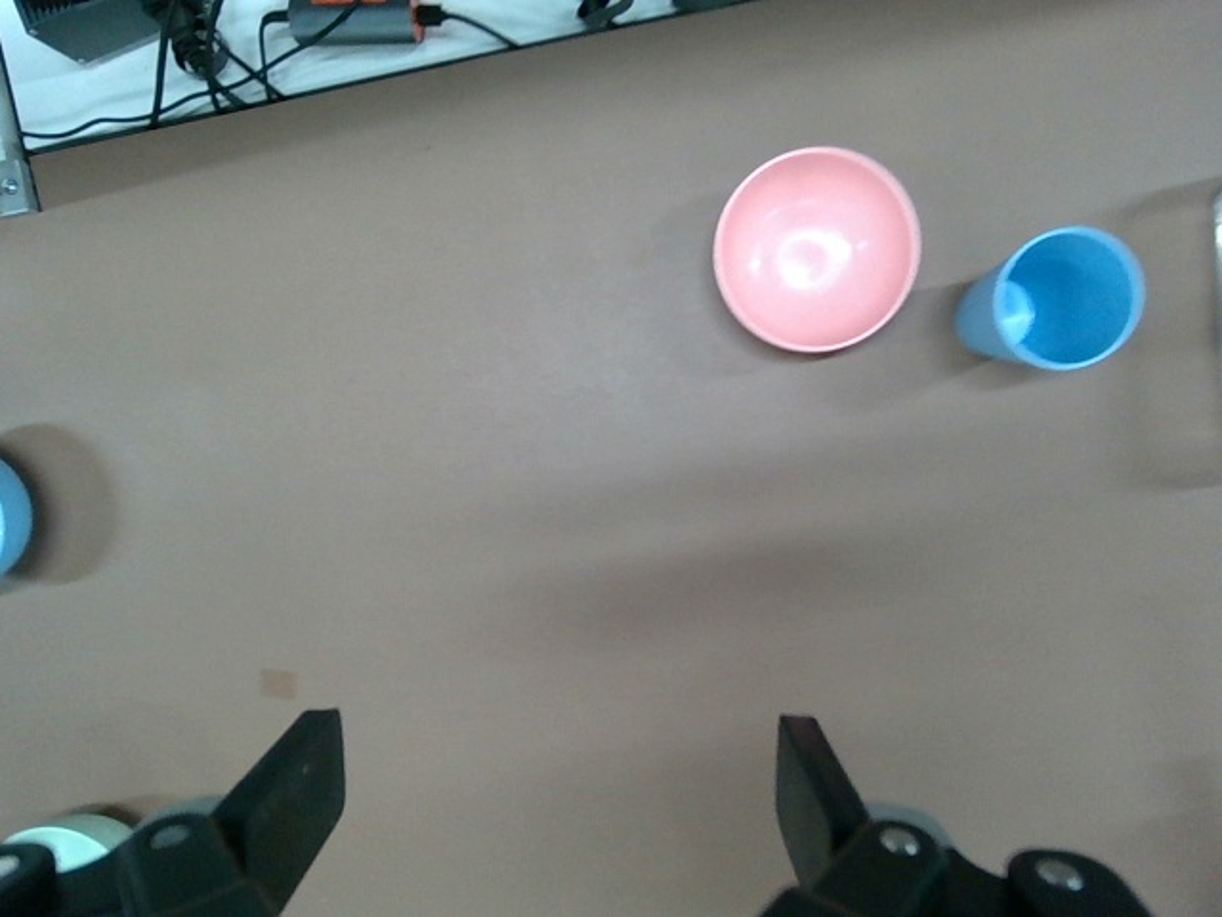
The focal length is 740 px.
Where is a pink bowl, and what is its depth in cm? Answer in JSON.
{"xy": [816, 247], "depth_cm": 53.9}
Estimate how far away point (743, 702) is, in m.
0.584
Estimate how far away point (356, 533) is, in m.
0.598
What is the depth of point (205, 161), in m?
0.584
